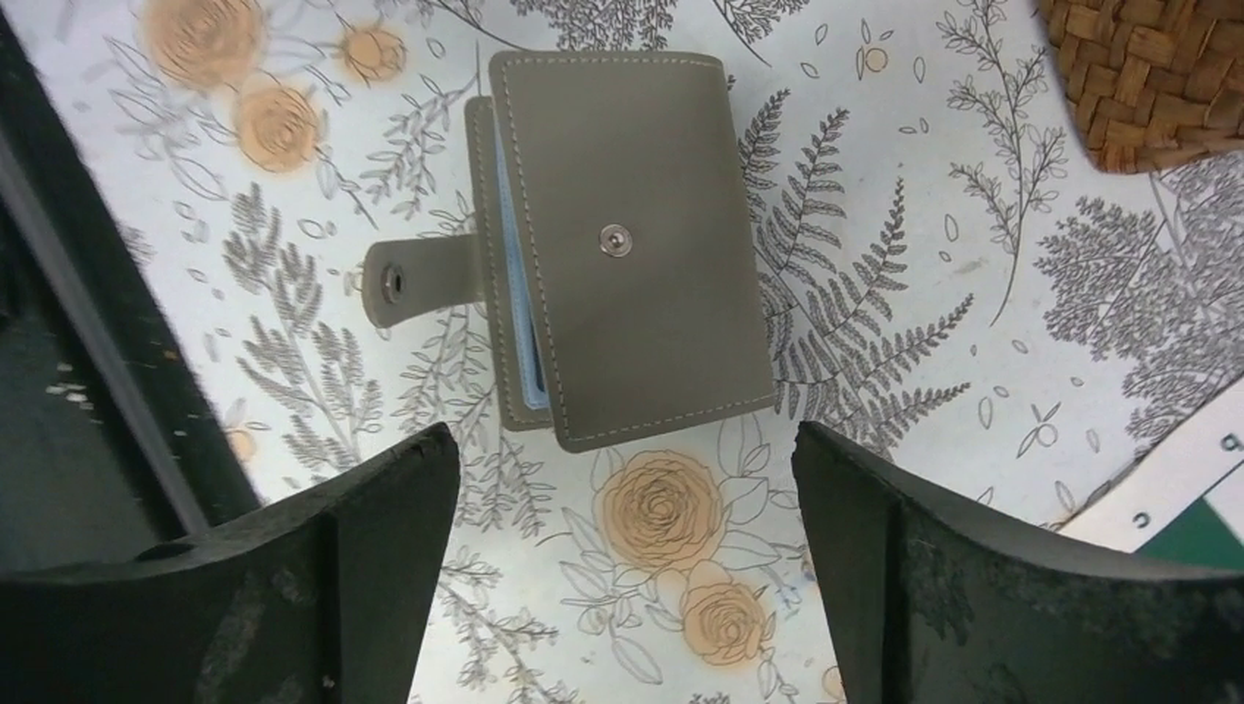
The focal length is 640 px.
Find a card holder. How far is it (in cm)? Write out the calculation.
Position in the image: (606, 263)
Edge pixels: (525, 54), (585, 449)
Size in pixels = sqrt((585 - 525)^2 + (449 - 54)^2) = 400 px
Actual size ≈ 10.4 cm
Depth = focal length * actual size / size in pixels = 640 * 10.4 / 400 = 16.6 cm
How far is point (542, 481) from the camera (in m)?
0.20
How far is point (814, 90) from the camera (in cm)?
20.1
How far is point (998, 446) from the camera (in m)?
0.20
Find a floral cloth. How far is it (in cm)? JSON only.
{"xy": [1004, 292], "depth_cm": 20.0}
